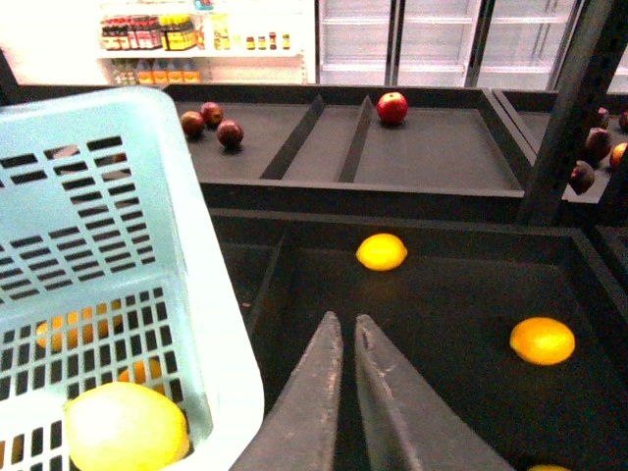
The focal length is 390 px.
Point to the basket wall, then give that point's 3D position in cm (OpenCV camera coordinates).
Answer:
(210, 324), at (-4.6, 3.7, 17.2)

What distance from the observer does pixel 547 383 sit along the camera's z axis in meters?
0.55

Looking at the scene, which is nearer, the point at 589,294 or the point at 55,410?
the point at 55,410

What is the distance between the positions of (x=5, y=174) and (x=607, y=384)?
73.2 centimetres

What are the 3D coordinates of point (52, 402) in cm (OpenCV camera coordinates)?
(-21.9, 13.6, 32.3)

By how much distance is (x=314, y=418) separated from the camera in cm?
6.3

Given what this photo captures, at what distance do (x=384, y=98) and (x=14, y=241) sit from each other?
1140 mm

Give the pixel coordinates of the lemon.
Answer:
[126, 427]

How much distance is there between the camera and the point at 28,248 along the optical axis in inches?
12.48

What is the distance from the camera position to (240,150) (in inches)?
44.81

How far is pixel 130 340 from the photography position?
36.1cm

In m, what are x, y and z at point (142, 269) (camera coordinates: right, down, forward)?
(-0.168, 0.028, 0.380)

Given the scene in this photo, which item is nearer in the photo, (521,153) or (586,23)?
(586,23)

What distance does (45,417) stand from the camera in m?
0.32

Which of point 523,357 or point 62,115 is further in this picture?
point 523,357

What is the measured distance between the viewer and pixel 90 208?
0.32 meters

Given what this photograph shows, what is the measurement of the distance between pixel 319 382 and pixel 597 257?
758mm

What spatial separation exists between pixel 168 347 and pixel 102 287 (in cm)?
9.0

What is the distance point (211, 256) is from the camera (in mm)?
196
